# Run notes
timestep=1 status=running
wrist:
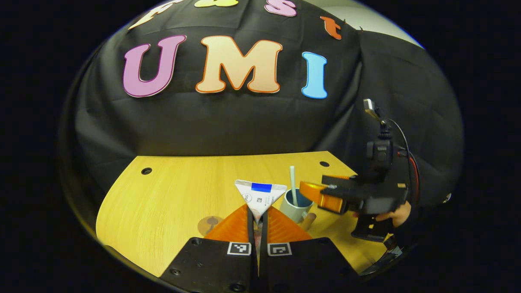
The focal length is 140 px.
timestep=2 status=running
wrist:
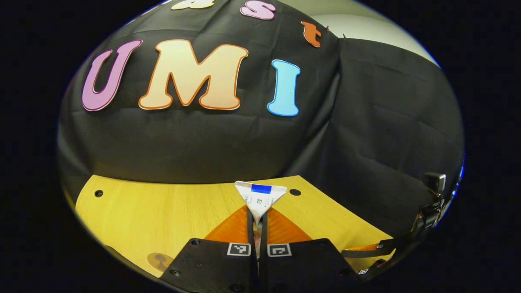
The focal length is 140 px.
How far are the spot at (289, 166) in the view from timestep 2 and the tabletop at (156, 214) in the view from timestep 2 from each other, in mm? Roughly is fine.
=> Best guess: 645 millimeters.
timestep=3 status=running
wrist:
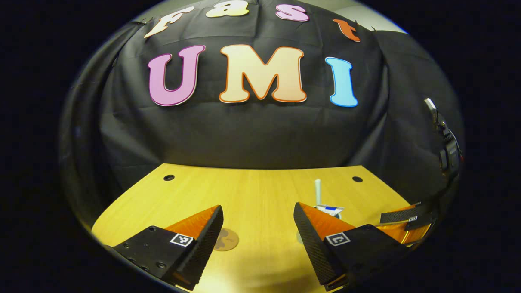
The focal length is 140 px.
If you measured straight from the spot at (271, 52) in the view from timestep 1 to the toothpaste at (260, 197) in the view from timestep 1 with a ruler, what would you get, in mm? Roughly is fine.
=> It's about 637 millimeters.
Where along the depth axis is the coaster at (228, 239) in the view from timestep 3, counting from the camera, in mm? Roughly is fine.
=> Depth: 241 millimeters.
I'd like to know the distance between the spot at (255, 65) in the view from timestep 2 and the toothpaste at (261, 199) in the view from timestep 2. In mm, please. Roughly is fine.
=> Roughly 540 millimeters.
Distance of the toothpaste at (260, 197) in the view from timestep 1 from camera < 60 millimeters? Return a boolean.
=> False
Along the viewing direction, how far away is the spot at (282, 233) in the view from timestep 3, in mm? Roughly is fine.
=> 264 millimeters or so.
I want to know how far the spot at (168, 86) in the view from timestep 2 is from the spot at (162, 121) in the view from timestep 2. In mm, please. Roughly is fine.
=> It comes to 137 millimeters.
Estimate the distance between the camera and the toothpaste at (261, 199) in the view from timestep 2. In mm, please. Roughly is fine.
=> 129 millimeters from the camera.
